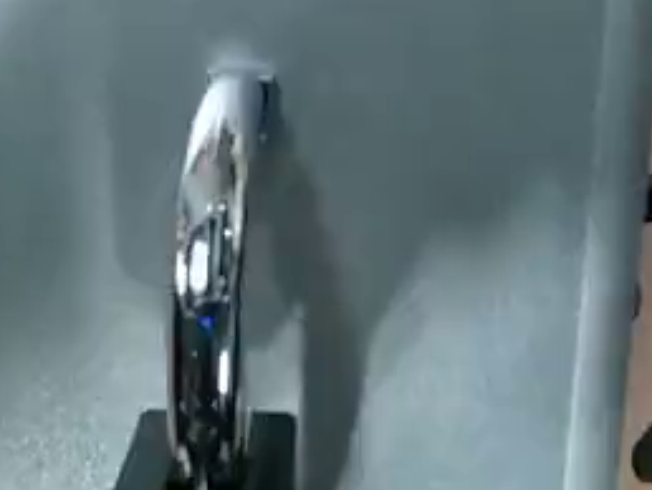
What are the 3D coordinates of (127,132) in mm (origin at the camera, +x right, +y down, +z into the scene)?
(-34, -19, 163)

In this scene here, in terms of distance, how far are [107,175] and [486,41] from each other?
0.067 metres

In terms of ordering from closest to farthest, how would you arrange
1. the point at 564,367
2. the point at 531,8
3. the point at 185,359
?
1. the point at 185,359
2. the point at 531,8
3. the point at 564,367

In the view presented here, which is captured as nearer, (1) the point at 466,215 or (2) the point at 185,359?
(2) the point at 185,359

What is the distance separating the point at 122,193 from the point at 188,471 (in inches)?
2.12

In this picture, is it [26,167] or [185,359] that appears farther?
[26,167]

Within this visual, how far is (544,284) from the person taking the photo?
0.572 feet

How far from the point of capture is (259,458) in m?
0.137

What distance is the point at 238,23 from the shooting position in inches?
6.20

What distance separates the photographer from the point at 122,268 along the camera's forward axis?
0.171 metres

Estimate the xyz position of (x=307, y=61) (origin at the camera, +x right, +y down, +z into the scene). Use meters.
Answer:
(-0.003, -0.030, 0.160)

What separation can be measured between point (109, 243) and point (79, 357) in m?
0.022

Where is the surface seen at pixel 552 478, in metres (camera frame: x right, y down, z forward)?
(0.041, 0.042, 0.186)

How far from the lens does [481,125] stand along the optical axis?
16.5cm

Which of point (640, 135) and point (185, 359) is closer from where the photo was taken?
point (185, 359)

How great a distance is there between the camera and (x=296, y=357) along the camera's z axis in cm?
17.6

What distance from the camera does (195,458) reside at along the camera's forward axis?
0.434 feet

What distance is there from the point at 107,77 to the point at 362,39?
0.141 ft

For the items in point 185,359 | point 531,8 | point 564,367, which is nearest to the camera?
point 185,359

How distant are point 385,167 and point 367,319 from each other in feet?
0.090

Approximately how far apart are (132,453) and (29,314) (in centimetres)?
4.7

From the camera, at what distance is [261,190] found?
167 mm

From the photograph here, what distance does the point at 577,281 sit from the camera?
0.572 feet
